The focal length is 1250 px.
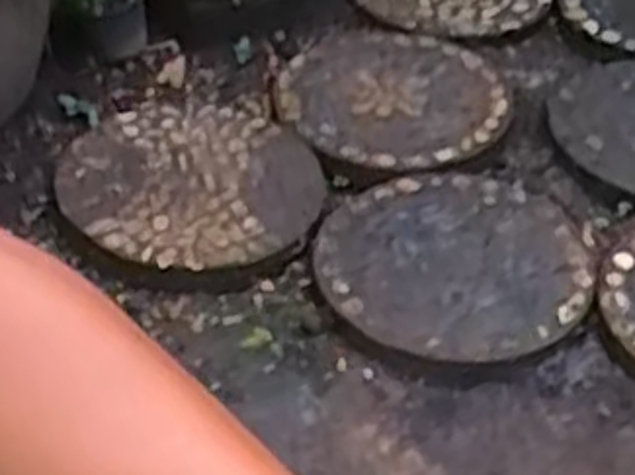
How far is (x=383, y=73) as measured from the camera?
1.320 metres

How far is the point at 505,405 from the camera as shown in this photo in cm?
103.2

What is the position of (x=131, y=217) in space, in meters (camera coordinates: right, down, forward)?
(-0.168, -0.018, 1.130)

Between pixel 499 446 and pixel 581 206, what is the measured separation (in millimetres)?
284

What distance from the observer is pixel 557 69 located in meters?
1.362

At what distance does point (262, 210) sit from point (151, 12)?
1.057 feet

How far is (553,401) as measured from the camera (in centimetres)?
102.8

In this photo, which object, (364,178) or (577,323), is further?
(364,178)

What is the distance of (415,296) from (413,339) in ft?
0.198

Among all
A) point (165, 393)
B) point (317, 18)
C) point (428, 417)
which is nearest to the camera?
point (165, 393)

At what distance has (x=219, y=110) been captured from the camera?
4.120 ft

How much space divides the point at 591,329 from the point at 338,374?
0.218 meters

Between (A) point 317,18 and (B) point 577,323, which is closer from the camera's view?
(B) point 577,323

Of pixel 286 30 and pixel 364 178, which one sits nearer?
pixel 364 178

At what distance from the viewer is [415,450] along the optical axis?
101.3cm

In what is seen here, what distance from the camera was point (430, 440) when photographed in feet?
3.341

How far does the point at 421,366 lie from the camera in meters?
1.049

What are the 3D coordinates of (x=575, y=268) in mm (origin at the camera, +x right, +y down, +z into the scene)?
(226, 28, 1114)

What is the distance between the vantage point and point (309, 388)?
104.7cm

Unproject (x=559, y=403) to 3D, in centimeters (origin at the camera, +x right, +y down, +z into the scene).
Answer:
(19.7, 13.6, 102.7)

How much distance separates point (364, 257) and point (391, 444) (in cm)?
18.7

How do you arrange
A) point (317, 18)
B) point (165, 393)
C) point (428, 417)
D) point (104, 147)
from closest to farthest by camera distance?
point (165, 393) → point (428, 417) → point (104, 147) → point (317, 18)

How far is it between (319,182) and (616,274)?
28.4cm
